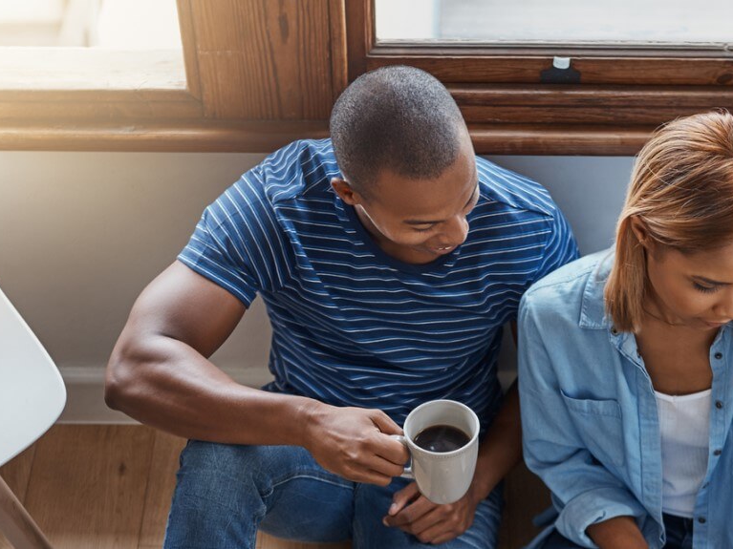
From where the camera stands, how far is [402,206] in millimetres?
1244

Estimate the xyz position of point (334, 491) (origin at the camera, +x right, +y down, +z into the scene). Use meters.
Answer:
(-0.04, 0.28, 1.54)

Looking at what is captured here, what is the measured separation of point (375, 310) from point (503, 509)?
1.24 ft

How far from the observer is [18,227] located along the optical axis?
69.7 inches

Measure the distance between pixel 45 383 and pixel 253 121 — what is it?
0.48 m

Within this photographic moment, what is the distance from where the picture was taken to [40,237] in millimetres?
1782

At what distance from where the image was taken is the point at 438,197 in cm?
123

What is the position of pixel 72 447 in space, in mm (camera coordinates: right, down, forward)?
(-478, 281, 1974)

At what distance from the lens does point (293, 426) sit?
1.30 m

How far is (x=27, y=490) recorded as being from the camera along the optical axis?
190 centimetres

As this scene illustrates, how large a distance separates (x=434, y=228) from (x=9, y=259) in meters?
0.81

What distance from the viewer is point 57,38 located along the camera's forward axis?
8.18 ft

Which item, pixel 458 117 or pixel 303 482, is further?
pixel 303 482

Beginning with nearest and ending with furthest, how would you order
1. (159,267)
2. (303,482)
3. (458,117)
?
(458,117) < (303,482) < (159,267)

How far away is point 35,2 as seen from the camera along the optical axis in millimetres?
2440

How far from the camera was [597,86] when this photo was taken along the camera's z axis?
160cm

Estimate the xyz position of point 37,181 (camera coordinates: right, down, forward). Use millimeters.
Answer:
(-462, -130, 1710)

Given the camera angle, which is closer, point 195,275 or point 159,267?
point 195,275

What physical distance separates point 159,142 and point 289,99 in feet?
0.60

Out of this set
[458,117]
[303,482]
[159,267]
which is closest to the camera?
[458,117]

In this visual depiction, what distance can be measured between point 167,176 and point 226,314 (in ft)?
1.16

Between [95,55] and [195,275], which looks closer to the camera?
[195,275]

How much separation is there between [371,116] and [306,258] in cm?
24
